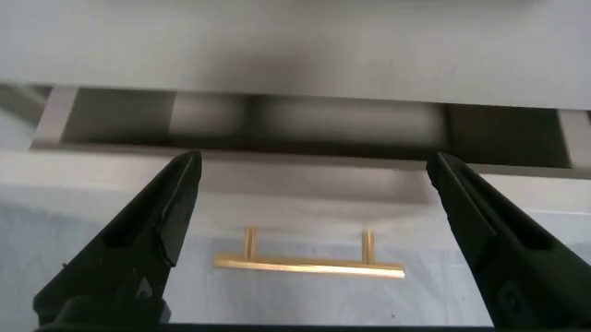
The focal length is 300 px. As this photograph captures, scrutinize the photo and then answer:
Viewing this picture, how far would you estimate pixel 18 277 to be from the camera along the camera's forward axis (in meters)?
0.672

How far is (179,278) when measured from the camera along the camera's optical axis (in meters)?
0.652

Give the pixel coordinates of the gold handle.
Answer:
[308, 268]

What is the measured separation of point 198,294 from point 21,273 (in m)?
0.407

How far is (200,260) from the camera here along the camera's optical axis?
663 mm

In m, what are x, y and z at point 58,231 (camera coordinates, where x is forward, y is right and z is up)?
(0.701, -0.547, -0.148)

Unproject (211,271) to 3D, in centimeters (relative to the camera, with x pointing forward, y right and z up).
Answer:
(65.3, -17.9, -22.3)

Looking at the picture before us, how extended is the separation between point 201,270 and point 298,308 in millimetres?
222

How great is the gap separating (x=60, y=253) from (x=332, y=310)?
0.622m

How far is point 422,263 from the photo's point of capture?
0.656 meters

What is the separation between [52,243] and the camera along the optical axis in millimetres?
692

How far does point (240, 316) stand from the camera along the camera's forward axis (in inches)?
24.44

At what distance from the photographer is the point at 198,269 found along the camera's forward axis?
0.656m

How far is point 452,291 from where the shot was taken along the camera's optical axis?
0.639m

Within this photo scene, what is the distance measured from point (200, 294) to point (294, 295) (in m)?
0.196
